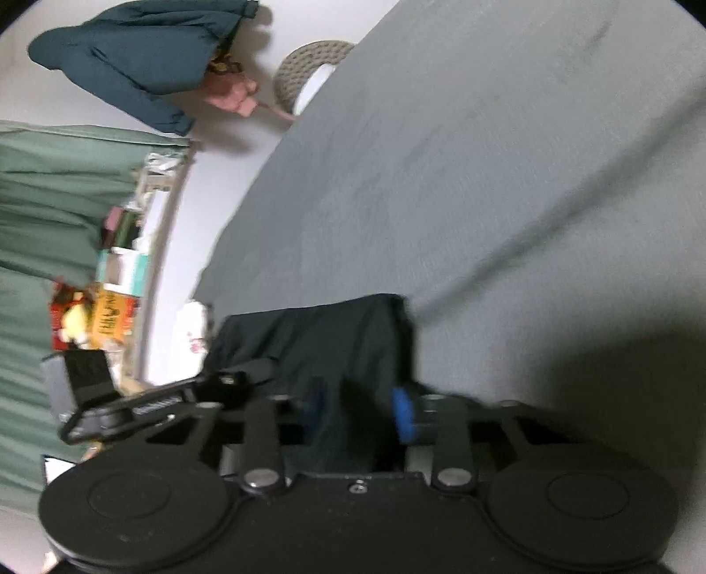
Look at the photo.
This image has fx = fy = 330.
**i need the depth for the point at 561,159
A rough figure will do. Answer in a sentence.**
The camera depth at the point at 561,159 is 0.09 meters.

**The point at 274,47 farther than the point at 397,364 by? A rough figure will do. Answer in a sentence.**
Depth-wise, the point at 274,47 exceeds the point at 397,364 by 0.93 meters.

**Tell which is farther away: the point at 242,209 or the point at 243,109. Answer in a sentence.**
Of the point at 242,209 and the point at 243,109, the one sitting further away is the point at 243,109.

**What's nearer the camera in this picture, the point at 113,227 or the point at 585,78? Answer in a sentence.**
Measured from the camera, the closer of the point at 113,227 and the point at 585,78 is the point at 585,78.

